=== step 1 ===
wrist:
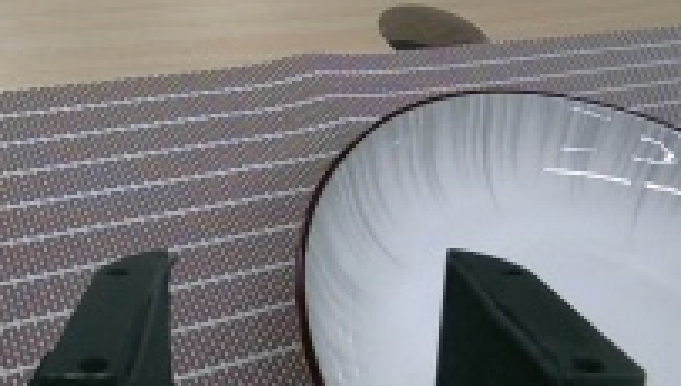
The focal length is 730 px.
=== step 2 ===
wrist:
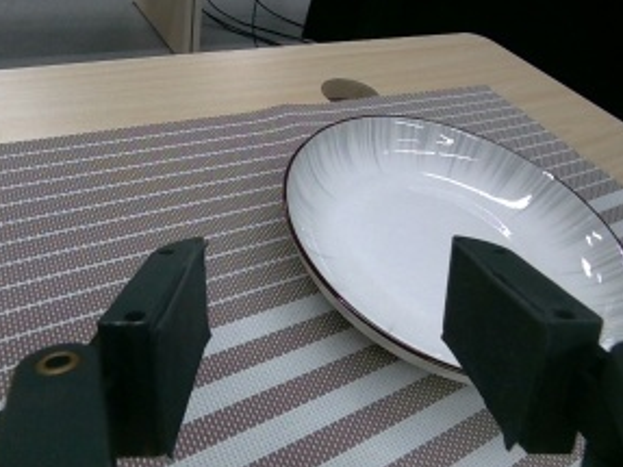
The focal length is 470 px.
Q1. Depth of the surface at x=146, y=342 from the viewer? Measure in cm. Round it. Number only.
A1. 7

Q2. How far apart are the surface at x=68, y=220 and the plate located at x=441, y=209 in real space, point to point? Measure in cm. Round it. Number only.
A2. 21

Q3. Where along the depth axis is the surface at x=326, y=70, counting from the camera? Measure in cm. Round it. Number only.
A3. 40

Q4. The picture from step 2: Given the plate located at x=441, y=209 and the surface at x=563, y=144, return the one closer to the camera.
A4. plate located at x=441, y=209

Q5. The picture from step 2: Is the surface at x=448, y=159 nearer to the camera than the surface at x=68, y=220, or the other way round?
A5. surface at x=68, y=220

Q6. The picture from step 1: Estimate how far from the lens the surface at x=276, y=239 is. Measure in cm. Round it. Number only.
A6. 21

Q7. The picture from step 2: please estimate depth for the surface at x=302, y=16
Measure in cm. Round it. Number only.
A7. 201

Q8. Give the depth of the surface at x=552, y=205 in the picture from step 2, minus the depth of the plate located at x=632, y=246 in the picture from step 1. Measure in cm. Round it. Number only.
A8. 5

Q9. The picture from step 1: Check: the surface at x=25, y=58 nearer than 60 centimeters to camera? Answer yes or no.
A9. yes

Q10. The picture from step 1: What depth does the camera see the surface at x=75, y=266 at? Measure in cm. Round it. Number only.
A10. 18

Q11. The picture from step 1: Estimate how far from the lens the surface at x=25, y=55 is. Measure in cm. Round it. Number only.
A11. 24

